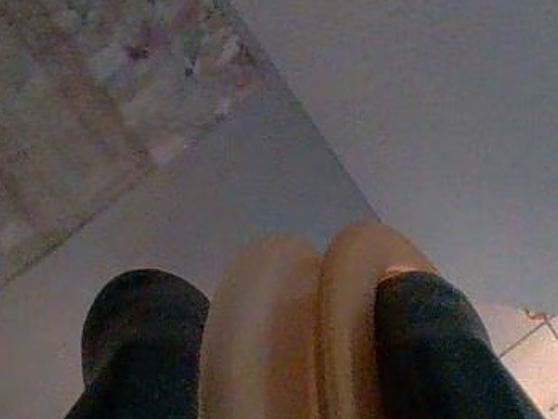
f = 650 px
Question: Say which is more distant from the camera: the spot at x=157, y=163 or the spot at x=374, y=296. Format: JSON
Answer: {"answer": "spot at x=157, y=163"}

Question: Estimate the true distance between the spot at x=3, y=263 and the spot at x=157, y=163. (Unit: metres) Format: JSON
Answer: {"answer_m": 0.179}

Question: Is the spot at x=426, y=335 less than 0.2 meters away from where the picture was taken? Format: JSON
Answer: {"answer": true}

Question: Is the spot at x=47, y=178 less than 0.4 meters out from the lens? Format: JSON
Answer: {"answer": false}

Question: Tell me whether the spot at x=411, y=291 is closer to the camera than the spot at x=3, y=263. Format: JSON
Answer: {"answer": true}

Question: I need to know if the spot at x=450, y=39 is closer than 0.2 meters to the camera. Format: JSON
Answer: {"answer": false}

